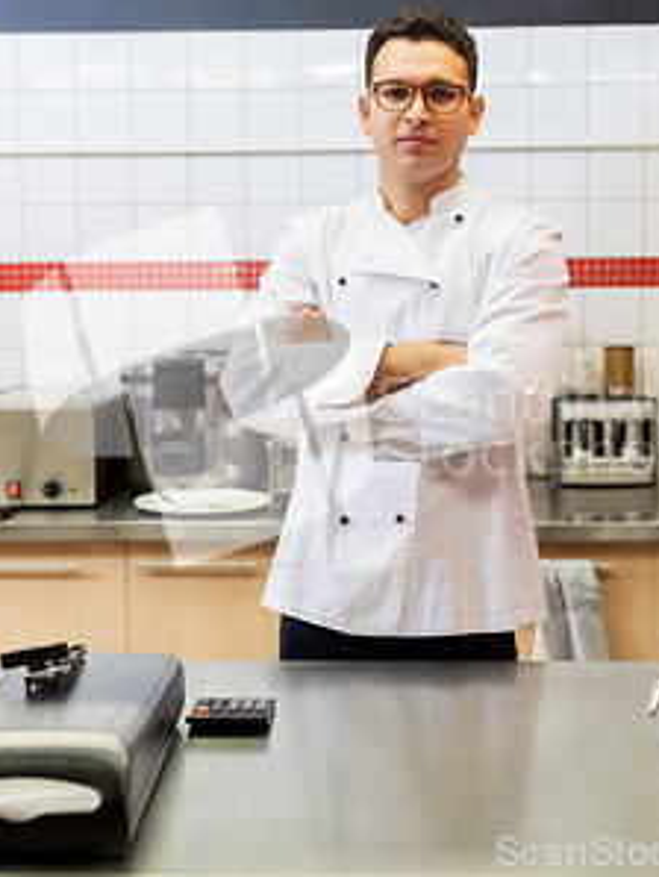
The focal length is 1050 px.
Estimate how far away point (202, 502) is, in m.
2.650
